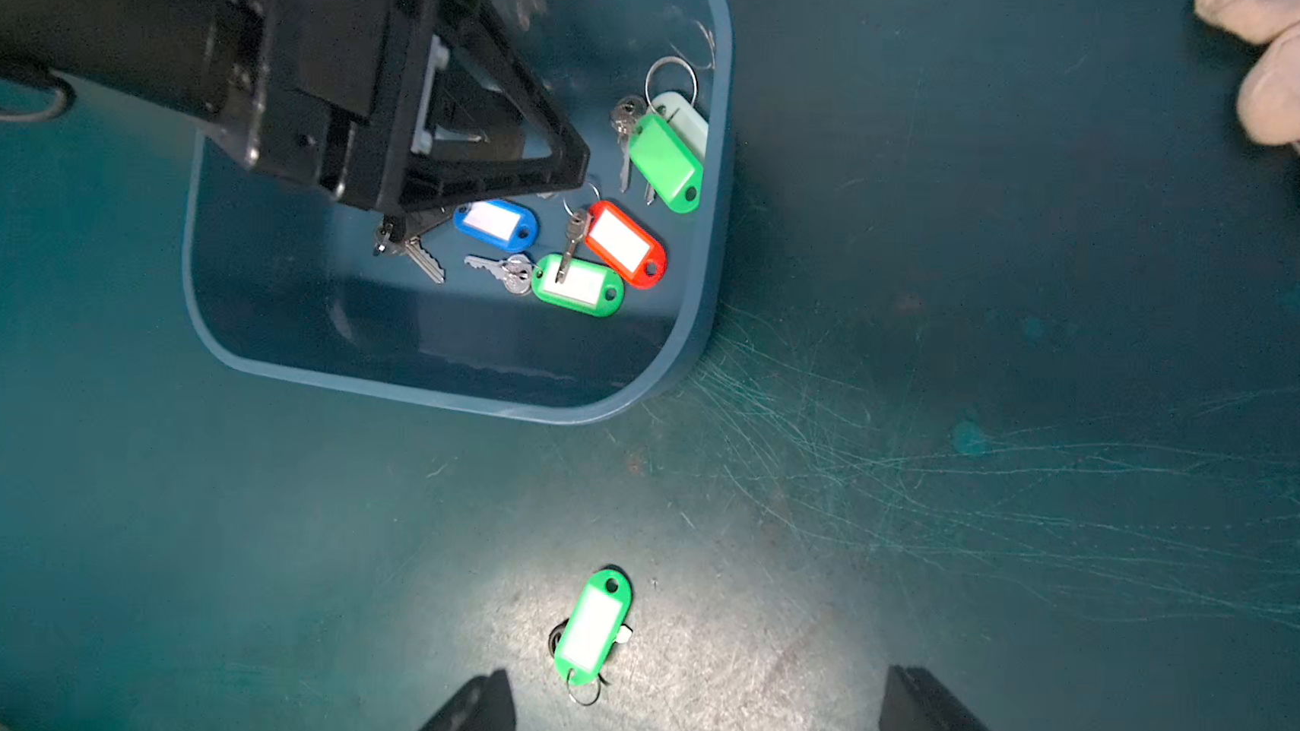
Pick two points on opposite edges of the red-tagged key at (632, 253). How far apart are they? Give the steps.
True size ≈ 4.5 cm
Edges: (590, 214), (660, 278)
Size in pixels = √((660 - 590)² + (278 - 214)²) = 95 px
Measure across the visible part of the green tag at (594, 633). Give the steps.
True size ≈ 5.5 cm
Edges: (568, 686), (623, 576)
Size in pixels = √((623 - 568)² + (686 - 576)²) = 123 px
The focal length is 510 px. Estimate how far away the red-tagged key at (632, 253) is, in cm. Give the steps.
Depth = focal length × true size / size in pixels = 510 × 4.5 / 95 = 24.2 cm
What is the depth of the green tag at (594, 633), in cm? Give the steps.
Depth = focal length × true size / size in pixels = 510 × 5.5 / 123 = 22.8 cm
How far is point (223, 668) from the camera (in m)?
0.305
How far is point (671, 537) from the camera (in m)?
0.234
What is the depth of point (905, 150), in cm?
21.3
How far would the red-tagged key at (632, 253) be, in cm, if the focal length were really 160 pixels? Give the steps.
Depth = focal length × true size / size in pixels = 160 × 4.5 / 95 = 7.6 cm
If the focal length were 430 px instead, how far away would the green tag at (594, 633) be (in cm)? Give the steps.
Depth = focal length × true size / size in pixels = 430 × 5.5 / 123 = 19.2 cm
